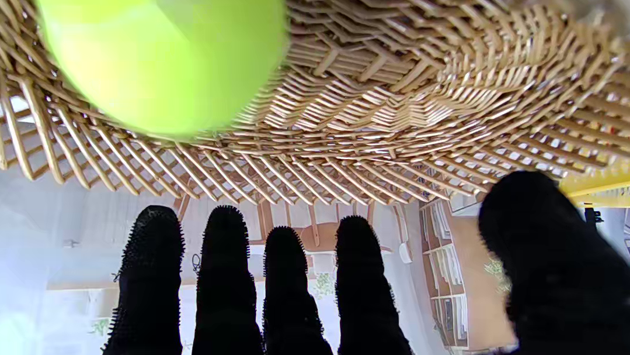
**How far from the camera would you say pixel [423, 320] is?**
Depth: 75.1 cm.

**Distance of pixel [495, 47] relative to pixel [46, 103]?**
That's roughly 22.4 cm.

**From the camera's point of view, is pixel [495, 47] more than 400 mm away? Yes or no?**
No.

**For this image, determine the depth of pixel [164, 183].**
Roughly 22.4 cm from the viewpoint.

